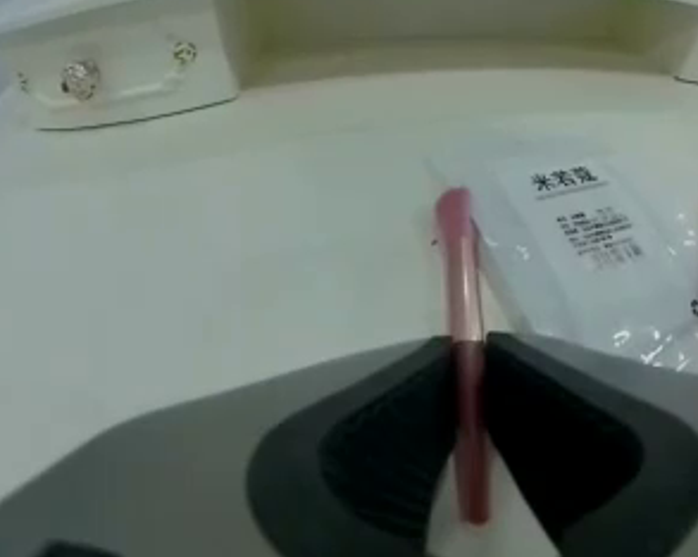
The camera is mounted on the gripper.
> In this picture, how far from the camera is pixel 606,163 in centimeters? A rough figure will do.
15 cm
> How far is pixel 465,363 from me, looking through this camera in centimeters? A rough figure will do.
11 cm
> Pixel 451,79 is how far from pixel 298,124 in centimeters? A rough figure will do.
12 cm
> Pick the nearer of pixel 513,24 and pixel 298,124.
pixel 298,124
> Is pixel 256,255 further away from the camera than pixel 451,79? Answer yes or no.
no
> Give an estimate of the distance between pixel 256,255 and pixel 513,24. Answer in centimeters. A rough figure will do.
31 cm
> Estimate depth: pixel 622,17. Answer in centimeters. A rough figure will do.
23 cm
